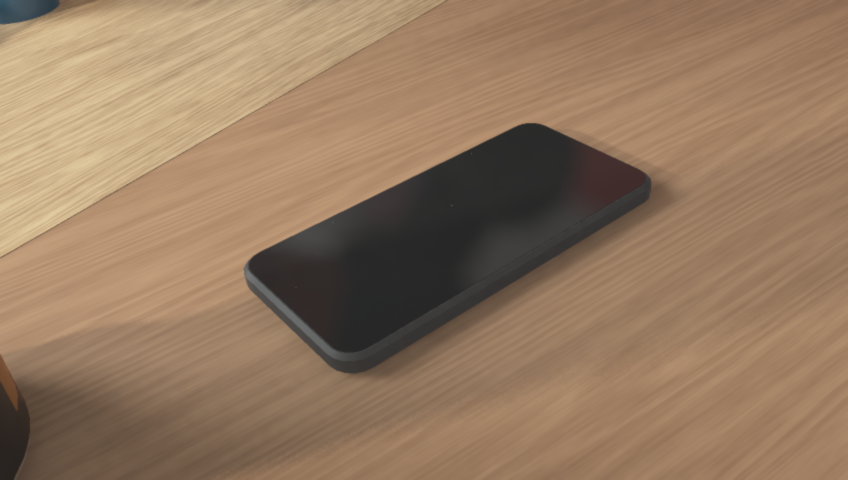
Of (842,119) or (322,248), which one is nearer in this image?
(322,248)

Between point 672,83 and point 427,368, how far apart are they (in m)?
0.21

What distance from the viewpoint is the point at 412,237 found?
285 mm

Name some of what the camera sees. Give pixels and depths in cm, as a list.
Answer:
- phone [440,243]: 28.1 cm

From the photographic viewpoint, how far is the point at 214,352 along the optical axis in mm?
258

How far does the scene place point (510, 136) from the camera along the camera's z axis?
1.099 feet

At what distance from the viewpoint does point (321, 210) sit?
317 mm

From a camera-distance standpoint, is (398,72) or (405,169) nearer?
(405,169)

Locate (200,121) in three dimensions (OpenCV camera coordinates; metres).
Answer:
(-0.104, -0.055, 0.384)

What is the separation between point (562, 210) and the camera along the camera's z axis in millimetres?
290

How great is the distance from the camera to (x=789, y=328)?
0.809 feet

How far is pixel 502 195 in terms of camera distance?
0.30 meters

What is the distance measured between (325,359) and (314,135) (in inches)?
5.72

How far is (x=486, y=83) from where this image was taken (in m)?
0.39

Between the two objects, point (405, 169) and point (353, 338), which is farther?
point (405, 169)

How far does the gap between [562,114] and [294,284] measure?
6.14 inches

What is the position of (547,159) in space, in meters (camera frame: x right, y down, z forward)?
(0.048, -0.031, 0.319)

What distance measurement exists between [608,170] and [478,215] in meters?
0.06
